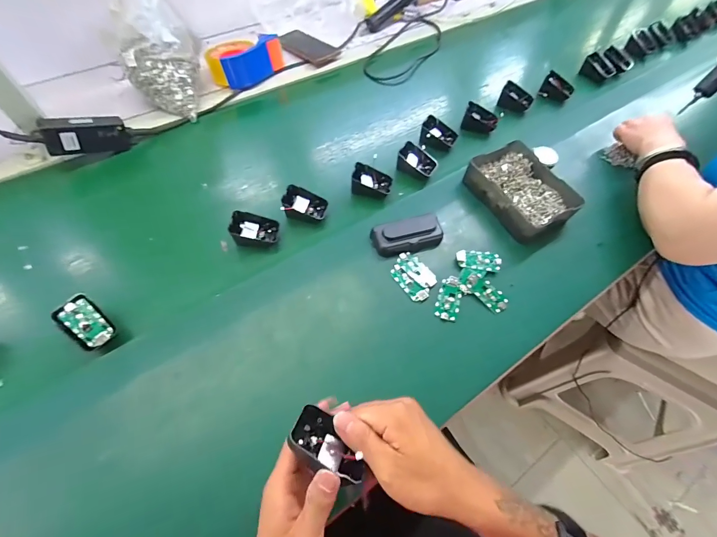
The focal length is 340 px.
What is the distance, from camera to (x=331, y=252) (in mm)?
505

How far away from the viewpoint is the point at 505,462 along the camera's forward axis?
3.339 ft

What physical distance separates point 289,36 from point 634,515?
160.2 cm

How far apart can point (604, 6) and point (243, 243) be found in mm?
1666

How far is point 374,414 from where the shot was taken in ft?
0.96

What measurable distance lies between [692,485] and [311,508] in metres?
1.31

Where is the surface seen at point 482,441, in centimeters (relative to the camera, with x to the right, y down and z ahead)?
(38.8, 54.1, 104.5)

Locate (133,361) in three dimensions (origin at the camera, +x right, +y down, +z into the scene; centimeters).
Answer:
(-33.0, 13.6, 49.2)

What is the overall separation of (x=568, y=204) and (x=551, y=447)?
2.780ft

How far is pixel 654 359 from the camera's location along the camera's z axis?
687 mm

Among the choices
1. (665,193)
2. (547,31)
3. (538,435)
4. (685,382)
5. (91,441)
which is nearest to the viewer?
(91,441)

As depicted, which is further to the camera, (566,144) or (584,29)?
(584,29)

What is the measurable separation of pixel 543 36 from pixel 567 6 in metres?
0.10

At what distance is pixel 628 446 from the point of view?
894 millimetres

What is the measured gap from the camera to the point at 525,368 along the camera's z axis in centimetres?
106.6

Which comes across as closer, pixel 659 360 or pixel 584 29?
pixel 659 360

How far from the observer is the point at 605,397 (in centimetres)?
112.1

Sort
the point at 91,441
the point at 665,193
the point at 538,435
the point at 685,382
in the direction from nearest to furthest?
the point at 91,441, the point at 665,193, the point at 685,382, the point at 538,435

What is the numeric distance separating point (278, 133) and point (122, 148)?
0.32 meters

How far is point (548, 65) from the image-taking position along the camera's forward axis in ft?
4.50

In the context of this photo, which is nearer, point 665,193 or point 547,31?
point 665,193

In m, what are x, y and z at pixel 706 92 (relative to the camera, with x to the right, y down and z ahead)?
(0.641, -0.324, 0.616)

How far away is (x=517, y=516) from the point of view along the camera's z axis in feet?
0.85
